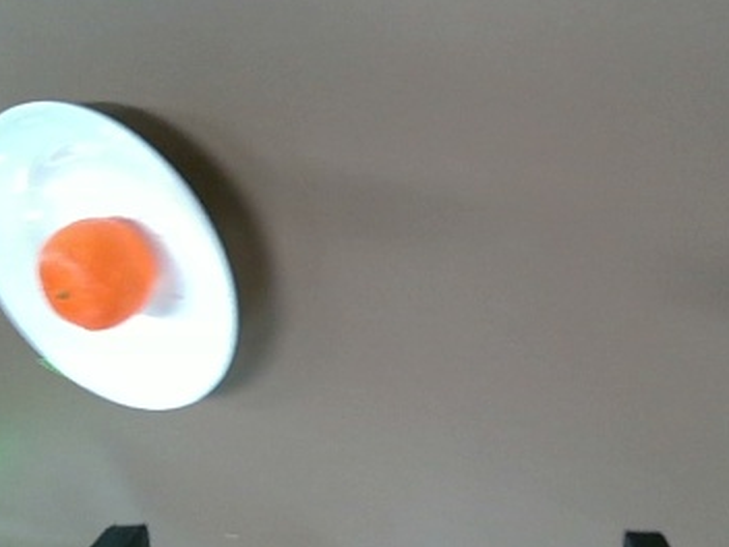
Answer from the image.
(1) distance from the orange at x=96, y=272 to the spot at x=330, y=413?
Solution: 0.174 m
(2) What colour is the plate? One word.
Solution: White
(3) Depth of the orange at x=96, y=272 from the viewer?
Solution: 0.522 m
(4) Find the distance between the spot at x=348, y=322 and the plate at x=175, y=359.
Solution: 0.146 m
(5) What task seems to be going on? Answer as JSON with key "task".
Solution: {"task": "possibly picking up the fruit or placing it on the plate"}
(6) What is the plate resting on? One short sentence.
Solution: The plate is resting on a plain grey-brown surface.
